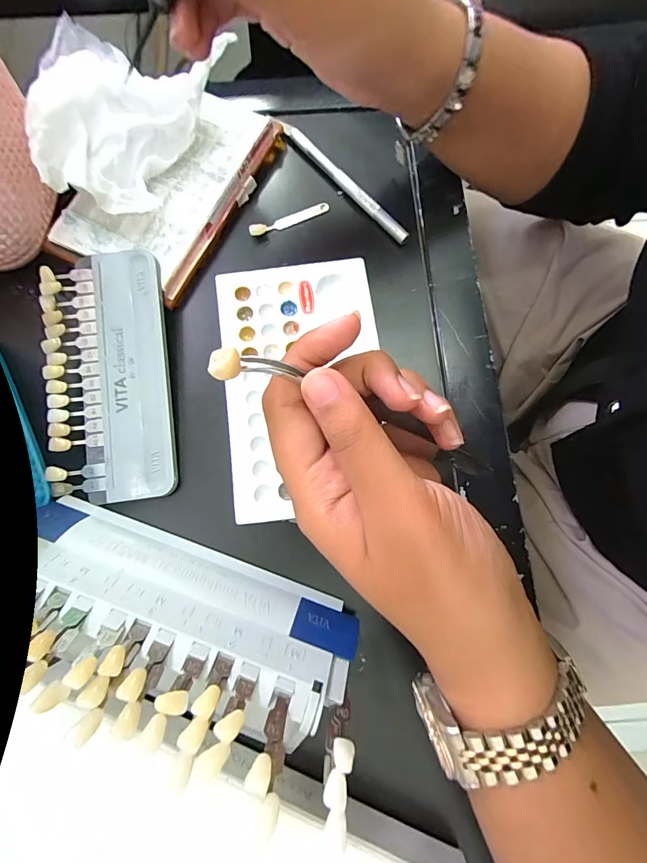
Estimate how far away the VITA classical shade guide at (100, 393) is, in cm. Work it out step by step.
Edge pixels: (96, 254), (114, 503)
Actual size ≈ 14.4 cm
Apparent size = sqrt((114 - 96)^2 + (503 - 254)^2) = 250 px
Focal length ≈ 380 px
Depth = focal length * actual size / apparent size = 380 * 14.4 / 250 = 21.9 cm
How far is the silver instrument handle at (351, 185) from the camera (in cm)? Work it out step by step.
Edge pixels: (280, 122), (406, 241)
Actual size ≈ 11.7 cm
Apparent size = sqrt((406 - 280)^2 + (241 - 122)^2) = 173 px
Depth = focal length * actual size / apparent size = 380 * 11.7 / 173 = 25.7 cm
